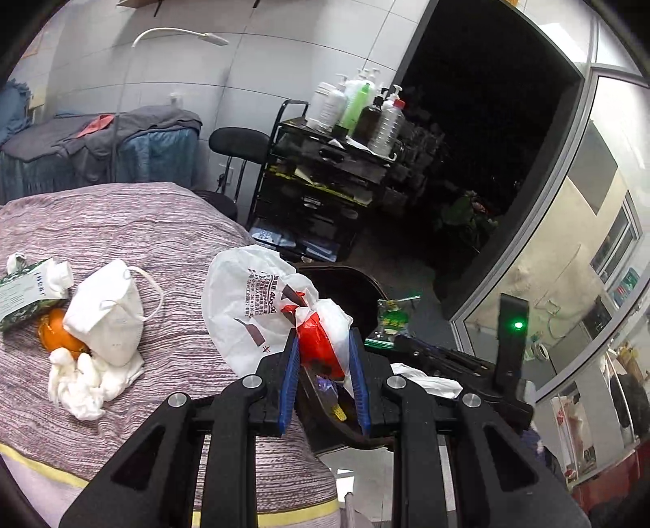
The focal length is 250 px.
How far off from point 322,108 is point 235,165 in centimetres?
53.2

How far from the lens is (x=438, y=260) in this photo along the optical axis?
220.9cm

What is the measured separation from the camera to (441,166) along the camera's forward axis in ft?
8.21

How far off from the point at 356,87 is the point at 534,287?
1626 mm

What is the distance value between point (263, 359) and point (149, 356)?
0.551 feet

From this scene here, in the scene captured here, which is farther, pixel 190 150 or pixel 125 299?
pixel 190 150

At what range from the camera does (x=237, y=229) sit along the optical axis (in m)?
0.34

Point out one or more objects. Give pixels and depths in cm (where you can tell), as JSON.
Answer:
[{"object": "orange", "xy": [57, 335]}, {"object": "white face mask", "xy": [108, 313]}, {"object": "striped bedspread", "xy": [134, 219], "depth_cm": 25.5}, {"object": "green-and-white carton", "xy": [29, 291]}, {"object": "crumpled white-and-red plastic bag", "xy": [260, 309], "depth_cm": 13.8}]

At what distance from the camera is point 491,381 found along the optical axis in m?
0.16

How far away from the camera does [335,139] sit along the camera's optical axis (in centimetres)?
59.1

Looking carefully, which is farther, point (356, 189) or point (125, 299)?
point (356, 189)

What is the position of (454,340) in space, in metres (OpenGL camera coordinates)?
(0.833, -0.440, -1.428)

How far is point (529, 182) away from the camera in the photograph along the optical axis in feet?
3.32

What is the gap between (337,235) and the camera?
780 mm

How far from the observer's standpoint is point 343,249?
0.81m

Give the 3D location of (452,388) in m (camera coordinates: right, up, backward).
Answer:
(0.082, -0.075, -0.134)

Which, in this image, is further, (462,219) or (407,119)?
(407,119)

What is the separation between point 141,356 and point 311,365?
18.1 cm
